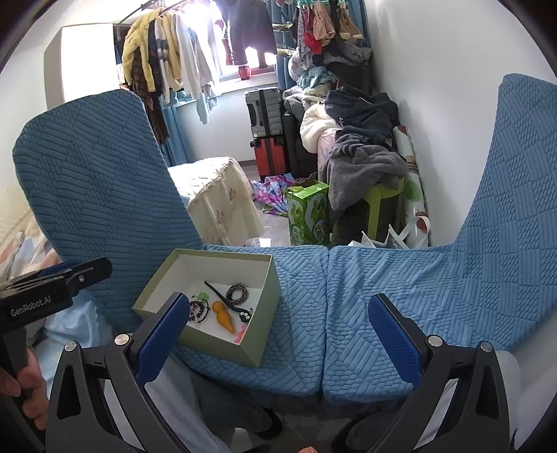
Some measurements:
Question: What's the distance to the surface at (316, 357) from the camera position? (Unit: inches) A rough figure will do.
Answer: 13 inches

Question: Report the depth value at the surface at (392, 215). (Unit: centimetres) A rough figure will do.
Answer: 86 centimetres

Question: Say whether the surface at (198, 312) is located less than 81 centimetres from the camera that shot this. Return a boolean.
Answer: True

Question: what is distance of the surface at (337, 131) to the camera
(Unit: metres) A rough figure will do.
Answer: 0.96 metres

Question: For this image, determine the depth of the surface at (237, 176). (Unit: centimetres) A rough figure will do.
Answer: 94 centimetres

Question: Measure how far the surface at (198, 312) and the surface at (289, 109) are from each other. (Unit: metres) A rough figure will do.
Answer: 1.53 metres

